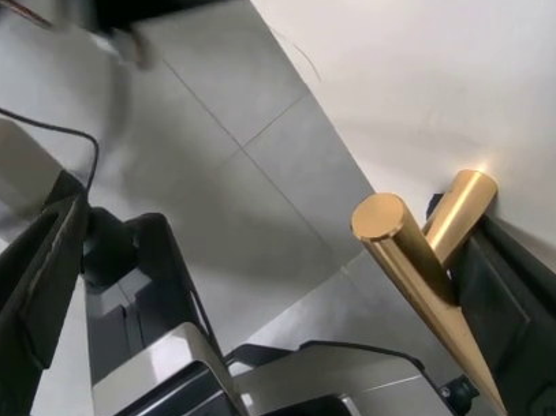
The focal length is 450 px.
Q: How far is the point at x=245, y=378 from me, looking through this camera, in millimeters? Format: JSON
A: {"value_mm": 780}
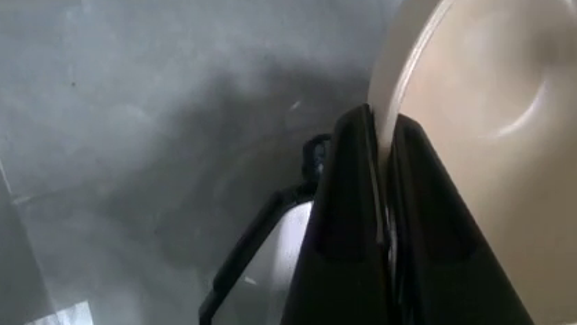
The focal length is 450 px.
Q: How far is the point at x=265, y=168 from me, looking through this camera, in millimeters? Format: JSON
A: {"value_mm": 690}
